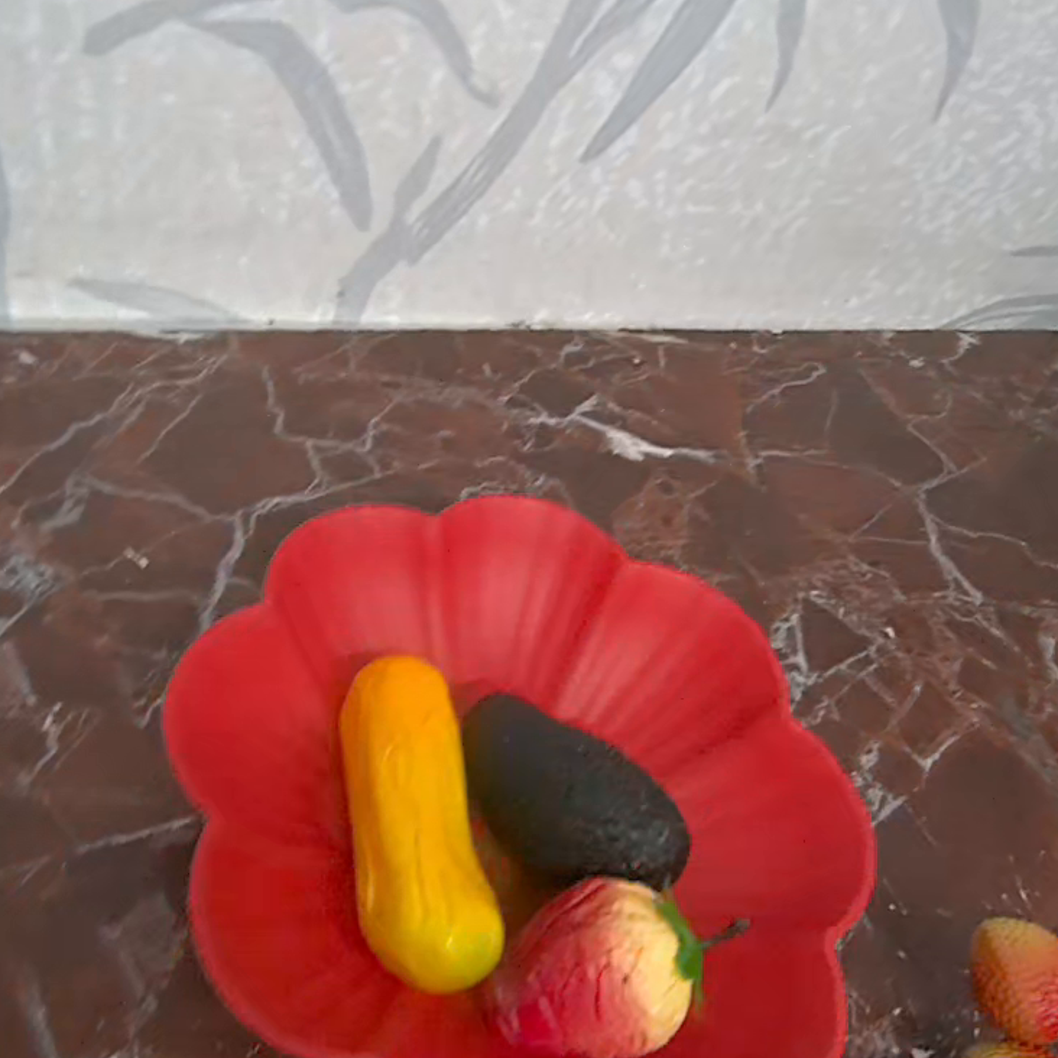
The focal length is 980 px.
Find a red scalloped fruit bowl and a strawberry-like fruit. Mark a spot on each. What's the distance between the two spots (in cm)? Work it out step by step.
Red scalloped fruit bowl: pixel (492, 588), depth ≈ 42.9 cm
Strawberry-like fruit: pixel (1022, 967), depth ≈ 33.0 cm
Difference across the image ≈ 20.9 cm
Depth difference = 42.9 - 33.0 = 9.9 cm
Distance = √(difference across the image² + depth difference²) = √(20.9² + 9.9²) = 23.1 cm
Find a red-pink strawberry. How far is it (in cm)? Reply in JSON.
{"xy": [588, 992], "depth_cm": 30.5}
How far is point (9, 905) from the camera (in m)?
0.33
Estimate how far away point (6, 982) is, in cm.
31.7
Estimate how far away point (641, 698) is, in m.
0.42
